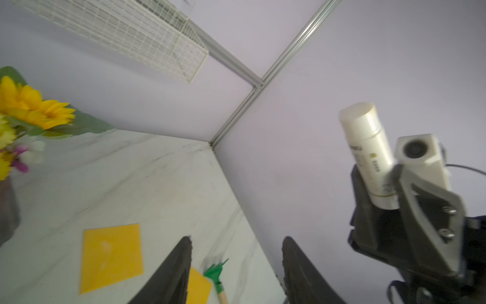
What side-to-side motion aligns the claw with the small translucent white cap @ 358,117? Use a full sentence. The arm's lateral step to align the jaws with the small translucent white cap @ 358,117 is 3.3 in right.
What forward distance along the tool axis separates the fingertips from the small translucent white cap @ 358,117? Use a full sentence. Along the tool axis, the small translucent white cap @ 358,117 sits beyond the tool tip by 2.1 in.
